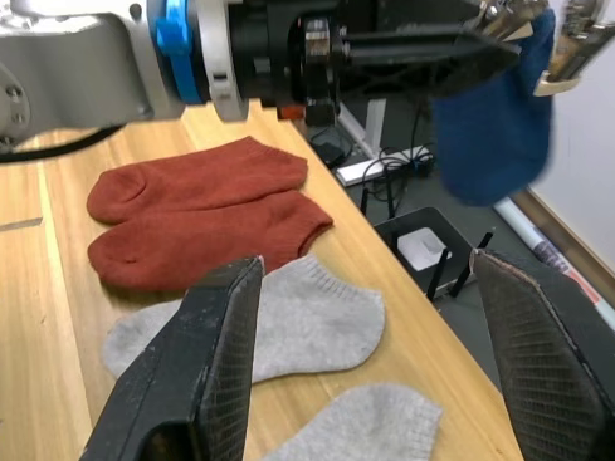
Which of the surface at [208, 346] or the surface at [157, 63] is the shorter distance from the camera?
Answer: The surface at [208, 346] is nearer.
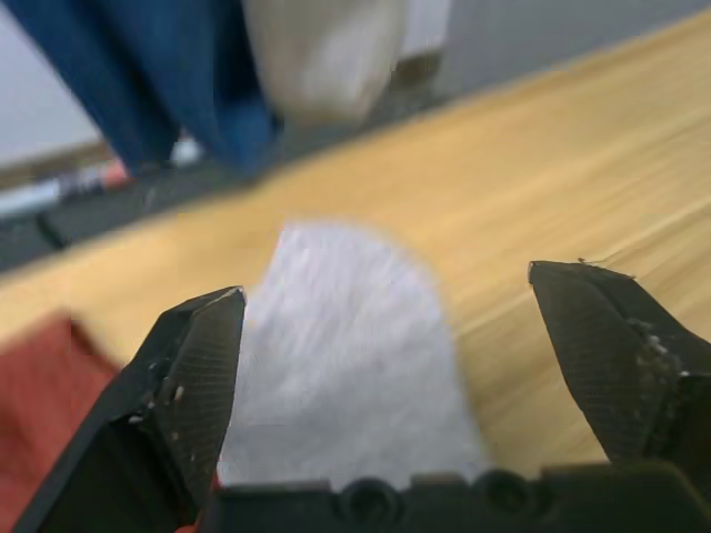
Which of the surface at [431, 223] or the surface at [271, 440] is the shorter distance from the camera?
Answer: The surface at [271, 440] is nearer.
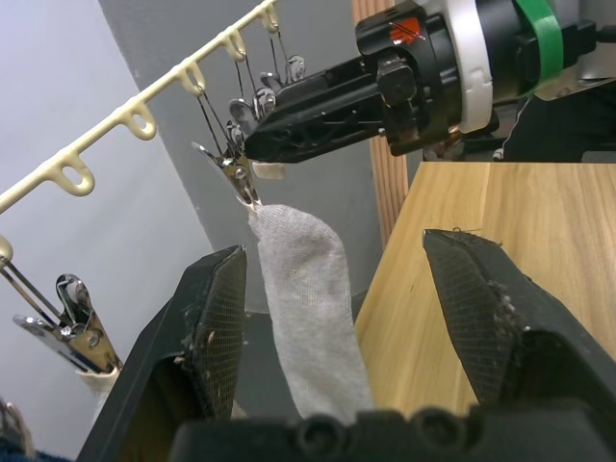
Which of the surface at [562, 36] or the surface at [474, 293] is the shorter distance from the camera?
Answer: The surface at [474, 293] is nearer.
